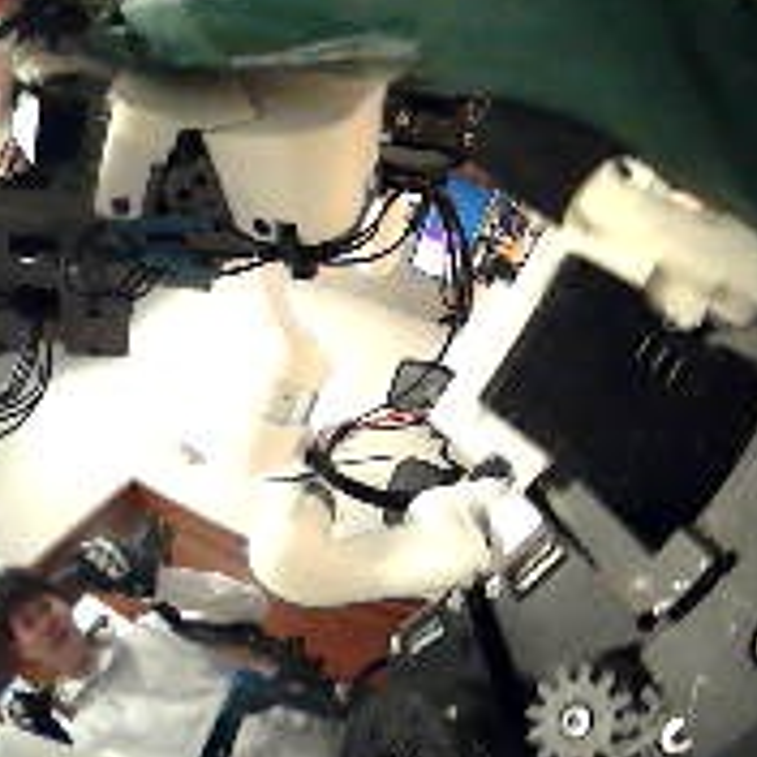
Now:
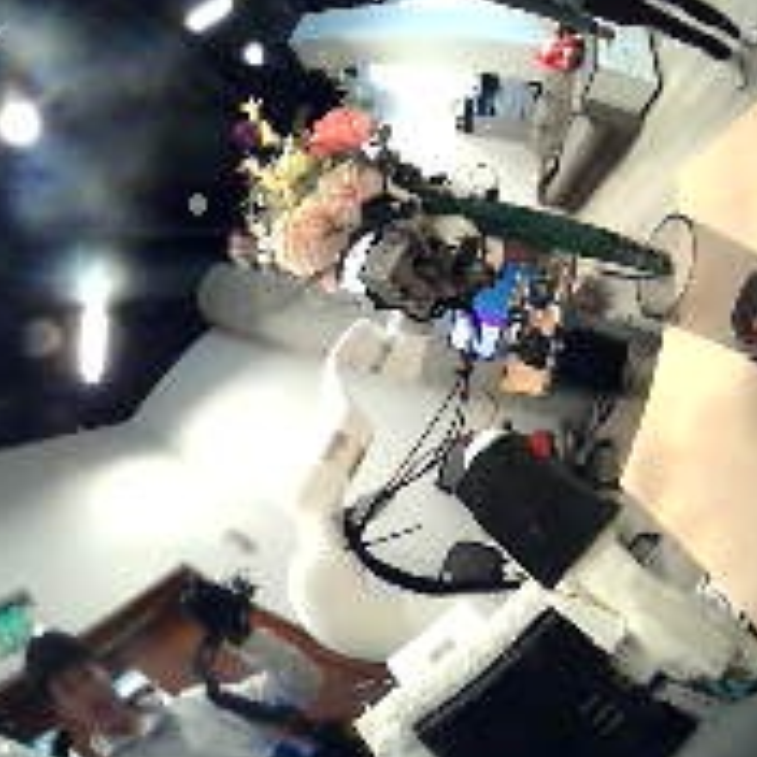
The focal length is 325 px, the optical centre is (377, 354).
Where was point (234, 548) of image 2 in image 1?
[182, 460]
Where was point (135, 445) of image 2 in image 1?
[80, 358]
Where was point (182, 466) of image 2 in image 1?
[130, 378]
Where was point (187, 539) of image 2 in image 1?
[135, 456]
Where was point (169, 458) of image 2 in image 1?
[116, 370]
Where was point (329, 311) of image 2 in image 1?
hidden
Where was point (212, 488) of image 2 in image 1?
[161, 400]
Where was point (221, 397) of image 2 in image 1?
[170, 306]
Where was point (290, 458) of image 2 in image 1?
[241, 369]
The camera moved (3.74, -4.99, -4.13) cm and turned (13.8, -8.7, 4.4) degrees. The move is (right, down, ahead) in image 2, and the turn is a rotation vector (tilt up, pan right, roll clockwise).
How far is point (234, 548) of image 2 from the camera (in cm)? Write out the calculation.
Same point in image 1: (182, 460)
Lens distortion: too large to triangulate
Depth ≈ 158.2 cm
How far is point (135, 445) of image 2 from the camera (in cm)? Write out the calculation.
Same point in image 1: (80, 358)
Lens distortion: too large to triangulate
Depth ≈ 213.3 cm
